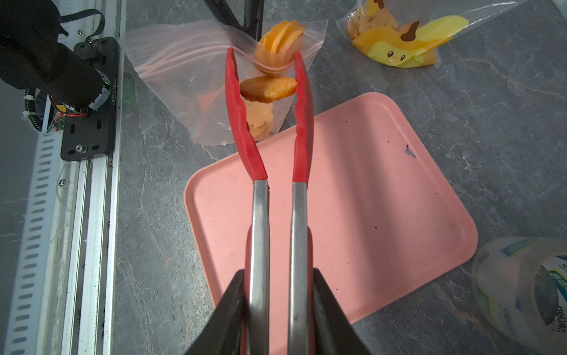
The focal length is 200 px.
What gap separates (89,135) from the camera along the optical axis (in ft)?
0.94

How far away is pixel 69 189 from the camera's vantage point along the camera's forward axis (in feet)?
0.90

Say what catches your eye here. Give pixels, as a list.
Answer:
- translucent labelled bottle (528, 292)

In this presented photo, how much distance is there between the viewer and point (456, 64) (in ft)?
0.97

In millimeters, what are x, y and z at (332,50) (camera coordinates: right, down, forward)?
(85, -180, 315)

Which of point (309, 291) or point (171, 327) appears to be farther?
point (171, 327)

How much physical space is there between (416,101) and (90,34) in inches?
21.46

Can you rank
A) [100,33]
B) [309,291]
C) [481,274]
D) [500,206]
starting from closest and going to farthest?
[309,291], [481,274], [500,206], [100,33]

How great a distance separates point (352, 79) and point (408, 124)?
0.10 metres

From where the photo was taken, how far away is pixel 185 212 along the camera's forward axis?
261 millimetres

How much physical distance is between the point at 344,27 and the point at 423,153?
221mm

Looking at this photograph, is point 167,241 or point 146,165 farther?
point 146,165

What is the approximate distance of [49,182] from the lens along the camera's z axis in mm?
280

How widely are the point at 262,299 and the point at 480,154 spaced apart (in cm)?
33.5

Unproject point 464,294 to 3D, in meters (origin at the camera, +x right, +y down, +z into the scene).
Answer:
(0.208, 0.128, 0.222)

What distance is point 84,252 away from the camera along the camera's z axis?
25.6 cm

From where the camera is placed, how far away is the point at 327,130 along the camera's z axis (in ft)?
0.91

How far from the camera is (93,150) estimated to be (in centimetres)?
28.2
